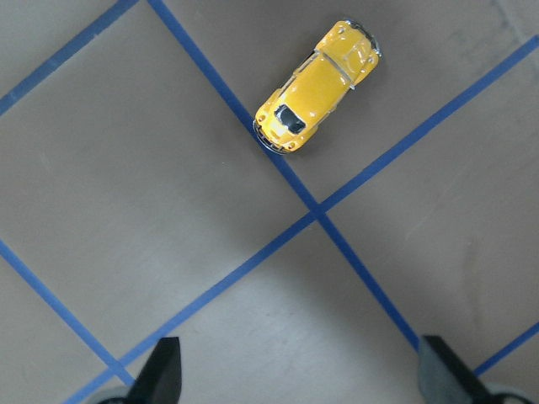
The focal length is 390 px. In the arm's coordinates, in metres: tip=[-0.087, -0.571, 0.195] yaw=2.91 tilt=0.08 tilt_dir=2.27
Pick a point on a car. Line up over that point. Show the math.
Car: at (347, 54)
Spot straight below the gripper: (270, 231)
Offset right in the picture ~ 0.059 m
Offset up in the picture ~ 0.148 m
Picture right, in the arm's axes = (cos(yaw), sin(yaw)) = (cos(2.91), sin(2.91)) = (-0.973, 0.230)
Picture up, in the arm's axes = (-sin(yaw), cos(yaw)) = (-0.230, -0.973)
Move = offset right * picture right + offset up * picture up = 0.059 * (-0.973, 0.230) + 0.148 * (-0.230, -0.973) = (-0.091, -0.130) m
New position = tip + move = (-0.087, -0.571) + (-0.091, -0.130) = (-0.178, -0.701) m
Length of the move = sqrt((-0.091)**2 + (-0.130)**2) = 0.159 m
Lined up before moving (within 0.02 m)? 0.159 >= 0.02, so no
